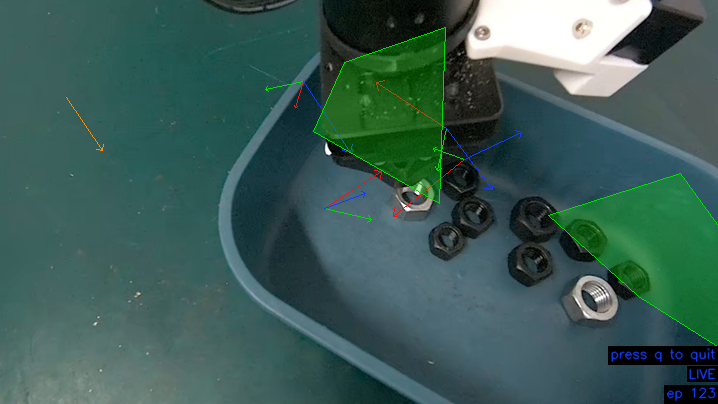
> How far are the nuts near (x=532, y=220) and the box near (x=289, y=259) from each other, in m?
0.154 m
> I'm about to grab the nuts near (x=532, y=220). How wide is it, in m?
0.030 m
